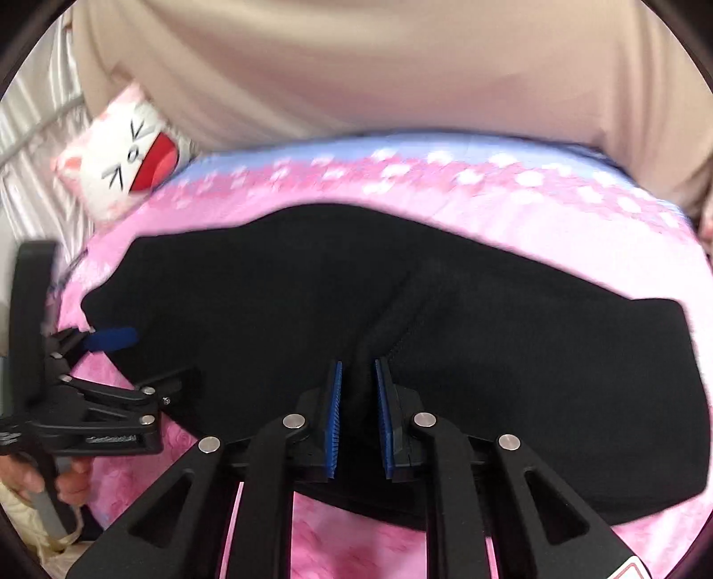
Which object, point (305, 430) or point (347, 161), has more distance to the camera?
point (347, 161)

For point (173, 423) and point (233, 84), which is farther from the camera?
point (233, 84)

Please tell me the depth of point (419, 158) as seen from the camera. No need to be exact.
340 mm

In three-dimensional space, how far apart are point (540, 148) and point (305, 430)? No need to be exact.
484 mm

